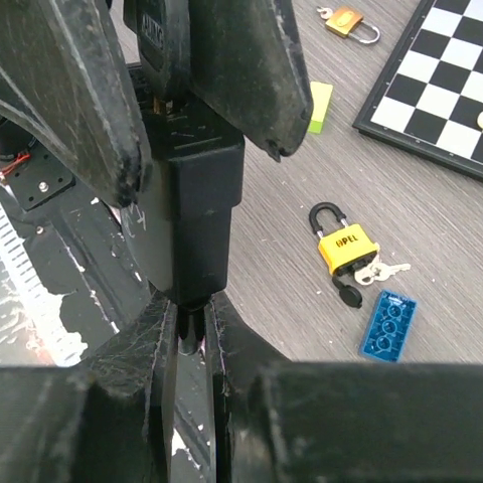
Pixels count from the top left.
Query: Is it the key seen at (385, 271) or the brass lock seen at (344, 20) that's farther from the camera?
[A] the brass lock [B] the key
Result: [A] the brass lock
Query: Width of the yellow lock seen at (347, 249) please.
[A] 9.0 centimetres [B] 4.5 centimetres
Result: [B] 4.5 centimetres
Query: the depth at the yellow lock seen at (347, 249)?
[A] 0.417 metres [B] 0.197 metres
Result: [A] 0.417 metres
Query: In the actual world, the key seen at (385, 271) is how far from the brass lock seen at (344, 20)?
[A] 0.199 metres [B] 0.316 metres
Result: [B] 0.316 metres
